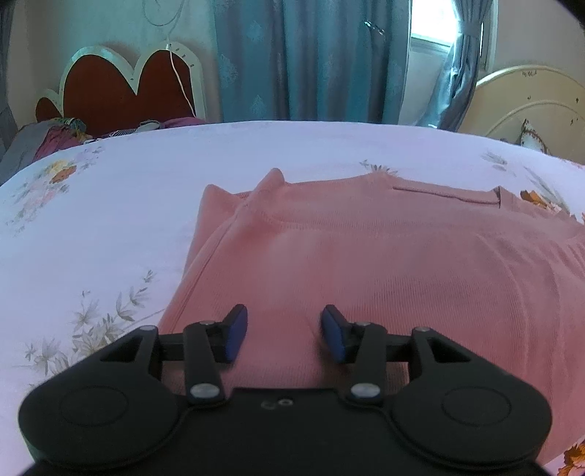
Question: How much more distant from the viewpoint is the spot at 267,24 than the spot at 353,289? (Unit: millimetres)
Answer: 676 mm.

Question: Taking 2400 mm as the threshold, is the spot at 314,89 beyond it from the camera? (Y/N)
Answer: N.

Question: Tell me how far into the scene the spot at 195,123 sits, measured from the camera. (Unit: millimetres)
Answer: 1172 mm.

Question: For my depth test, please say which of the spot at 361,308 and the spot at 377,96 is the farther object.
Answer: The spot at 377,96.

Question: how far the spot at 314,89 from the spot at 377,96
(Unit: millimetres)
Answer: 275 mm.

